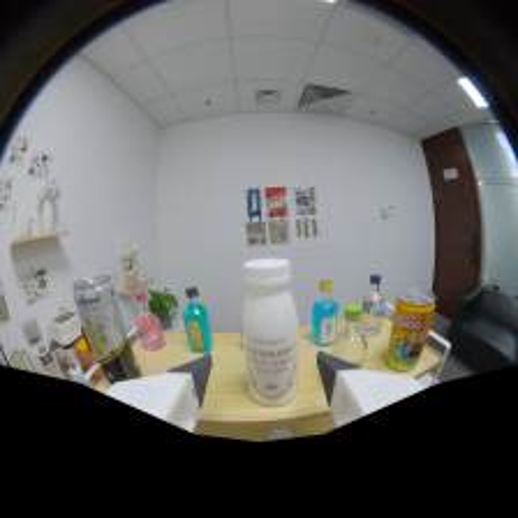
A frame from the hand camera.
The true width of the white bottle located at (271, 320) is 4.5cm.
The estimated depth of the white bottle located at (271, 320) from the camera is 15.5cm.
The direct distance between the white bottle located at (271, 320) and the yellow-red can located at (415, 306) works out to 15.7cm.
